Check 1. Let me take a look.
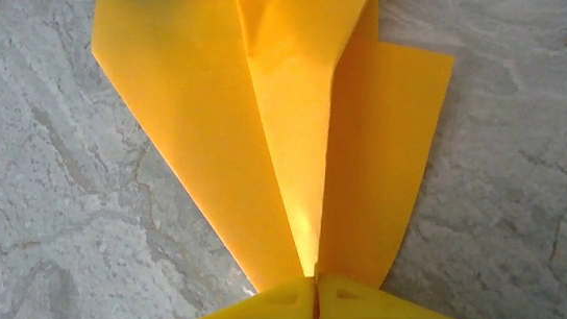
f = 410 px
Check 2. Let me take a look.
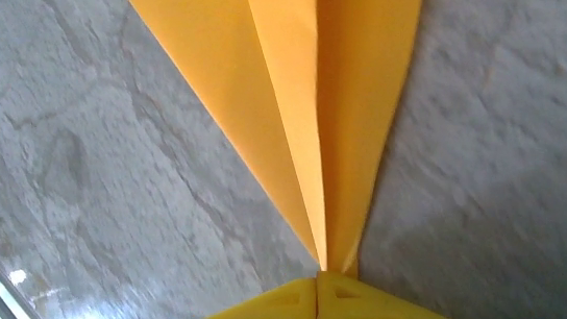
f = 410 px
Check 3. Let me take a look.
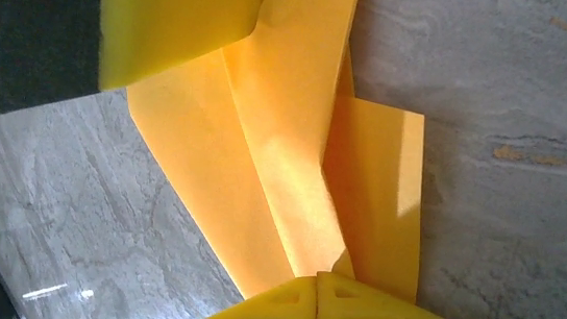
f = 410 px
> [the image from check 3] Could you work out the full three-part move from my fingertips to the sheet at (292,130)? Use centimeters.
0.6 cm left; 3.5 cm up; 1.6 cm forward.
